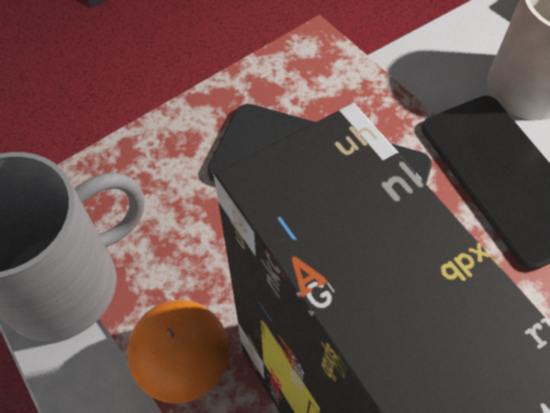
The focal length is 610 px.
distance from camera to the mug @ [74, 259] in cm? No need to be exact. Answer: 35 cm
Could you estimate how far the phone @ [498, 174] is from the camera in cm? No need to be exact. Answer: 46 cm
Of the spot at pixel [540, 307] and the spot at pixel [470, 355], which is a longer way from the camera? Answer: the spot at pixel [540, 307]
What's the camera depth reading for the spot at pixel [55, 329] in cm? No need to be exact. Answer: 39 cm
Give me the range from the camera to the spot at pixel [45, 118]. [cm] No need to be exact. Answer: 128 cm
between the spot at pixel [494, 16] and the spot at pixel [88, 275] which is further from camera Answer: the spot at pixel [494, 16]
